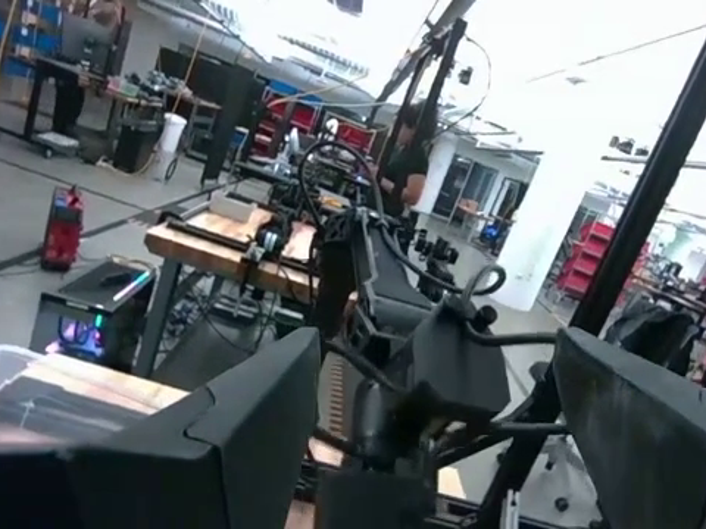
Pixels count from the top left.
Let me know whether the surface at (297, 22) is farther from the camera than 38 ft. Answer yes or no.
No

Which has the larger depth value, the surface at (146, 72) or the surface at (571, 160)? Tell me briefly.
Looks like the surface at (146, 72).

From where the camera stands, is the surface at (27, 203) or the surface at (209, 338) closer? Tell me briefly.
Should be the surface at (209, 338).

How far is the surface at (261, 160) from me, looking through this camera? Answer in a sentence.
It's 11.1 ft away.

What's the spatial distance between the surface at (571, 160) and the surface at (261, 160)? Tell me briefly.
Approximately 11.3 ft.

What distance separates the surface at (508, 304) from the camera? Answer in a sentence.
It's roughly 17.4 ft from the lens.

